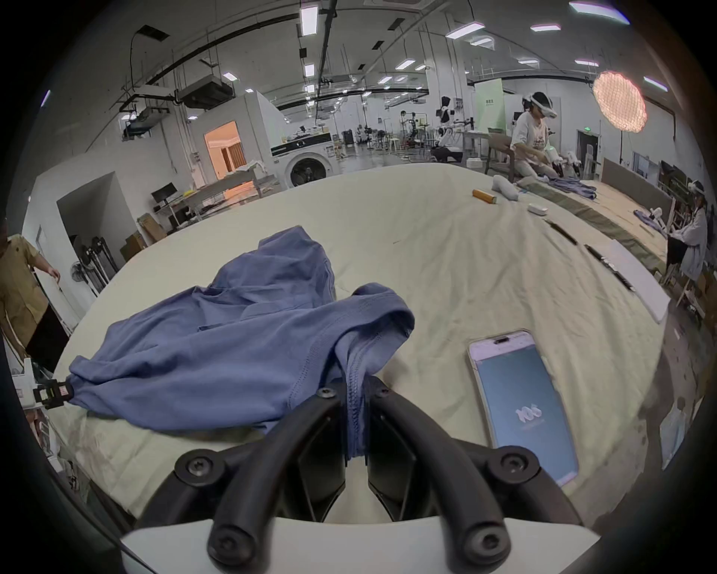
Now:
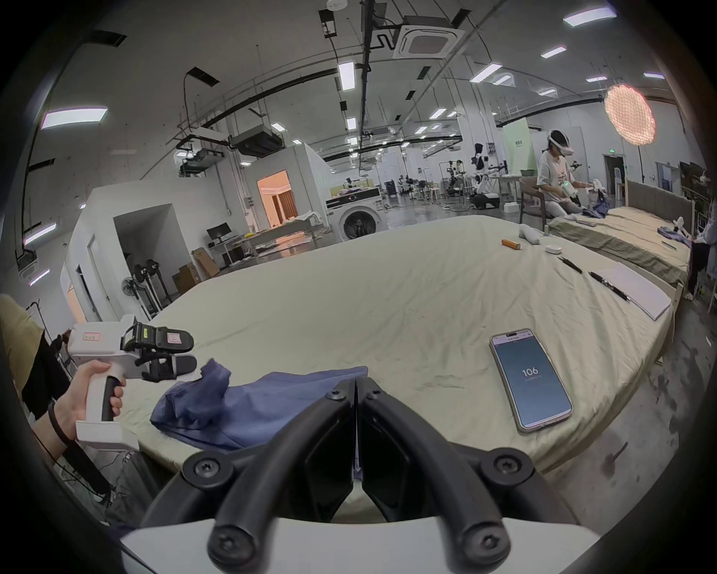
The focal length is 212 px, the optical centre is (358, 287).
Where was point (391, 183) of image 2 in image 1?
[349, 132]
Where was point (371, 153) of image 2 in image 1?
[329, 102]
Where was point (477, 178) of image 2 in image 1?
[441, 131]
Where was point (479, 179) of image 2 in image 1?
[442, 132]
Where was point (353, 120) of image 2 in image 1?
[312, 67]
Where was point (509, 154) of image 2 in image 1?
[477, 111]
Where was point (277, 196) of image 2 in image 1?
[226, 149]
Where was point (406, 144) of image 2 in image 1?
[367, 93]
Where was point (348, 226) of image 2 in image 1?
[297, 175]
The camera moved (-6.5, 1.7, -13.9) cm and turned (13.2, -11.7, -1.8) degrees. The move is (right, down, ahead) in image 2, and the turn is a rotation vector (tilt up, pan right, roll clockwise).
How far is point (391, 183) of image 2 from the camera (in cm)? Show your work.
In image 1: (349, 132)
Lens distortion: too large to triangulate
Depth by eye ≈ 751.9 cm
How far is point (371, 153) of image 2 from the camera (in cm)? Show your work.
In image 1: (329, 102)
Lens distortion: too large to triangulate
Depth by eye ≈ 725.0 cm
